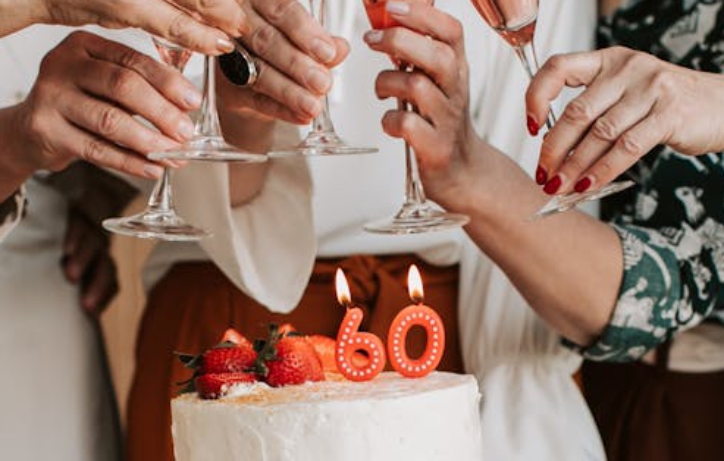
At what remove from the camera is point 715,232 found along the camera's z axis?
1.94 meters

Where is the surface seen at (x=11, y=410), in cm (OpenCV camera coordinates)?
(-49, 25, 226)

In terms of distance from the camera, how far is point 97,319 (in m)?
2.37

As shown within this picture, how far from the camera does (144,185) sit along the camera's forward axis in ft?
7.11

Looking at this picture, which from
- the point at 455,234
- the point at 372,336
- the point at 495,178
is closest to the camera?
the point at 372,336

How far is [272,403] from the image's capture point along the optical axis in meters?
1.42

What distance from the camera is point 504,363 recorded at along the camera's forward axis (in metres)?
2.01

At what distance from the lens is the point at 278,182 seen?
193 centimetres

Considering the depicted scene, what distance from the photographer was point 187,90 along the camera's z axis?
5.04ft

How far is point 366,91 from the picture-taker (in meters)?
2.11

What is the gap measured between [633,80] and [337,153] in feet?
0.90

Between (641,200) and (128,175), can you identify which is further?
(641,200)

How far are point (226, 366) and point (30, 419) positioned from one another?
0.87 metres

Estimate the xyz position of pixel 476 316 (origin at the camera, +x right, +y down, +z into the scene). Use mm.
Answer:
(144, 108, 2041)

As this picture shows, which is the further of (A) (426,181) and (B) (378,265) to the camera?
(B) (378,265)

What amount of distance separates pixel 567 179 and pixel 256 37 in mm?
373

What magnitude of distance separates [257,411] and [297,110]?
14.4 inches

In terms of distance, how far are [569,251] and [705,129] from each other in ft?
1.20

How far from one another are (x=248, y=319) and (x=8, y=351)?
1.22 feet

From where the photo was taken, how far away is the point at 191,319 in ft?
7.05

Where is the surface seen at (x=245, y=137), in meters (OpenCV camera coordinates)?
(-0.13, -0.11, 1.86)

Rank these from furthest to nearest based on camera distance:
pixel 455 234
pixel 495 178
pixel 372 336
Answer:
pixel 455 234, pixel 495 178, pixel 372 336

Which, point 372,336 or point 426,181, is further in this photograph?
point 426,181
